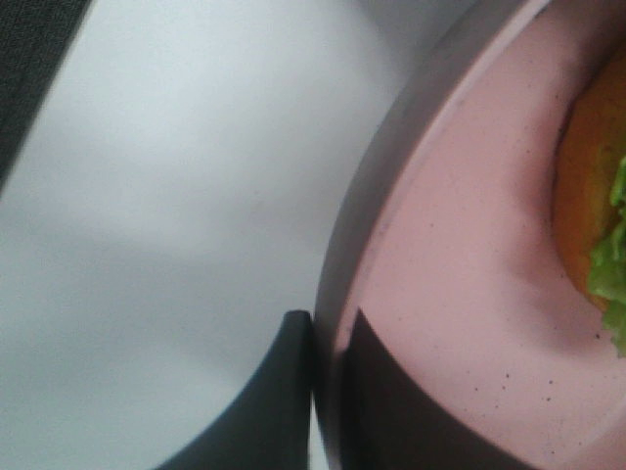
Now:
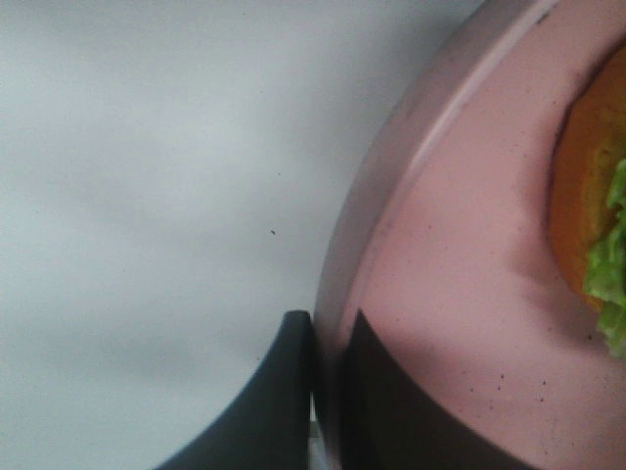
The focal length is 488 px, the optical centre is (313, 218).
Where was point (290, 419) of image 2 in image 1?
on the gripper
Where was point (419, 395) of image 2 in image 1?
on the gripper
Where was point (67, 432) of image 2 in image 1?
hidden
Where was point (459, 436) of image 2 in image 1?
on the gripper
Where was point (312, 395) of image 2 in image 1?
on the gripper
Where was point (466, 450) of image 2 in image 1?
on the gripper
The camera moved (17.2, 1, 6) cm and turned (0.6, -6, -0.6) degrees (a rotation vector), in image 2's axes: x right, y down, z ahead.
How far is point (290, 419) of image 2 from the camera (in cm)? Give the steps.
In image 1: it moves with the camera, so can't triangulate
Estimated depth ≈ 7.3 cm
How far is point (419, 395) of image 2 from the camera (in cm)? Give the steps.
In image 1: it moves with the camera, so can't triangulate
Estimated depth ≈ 8.0 cm
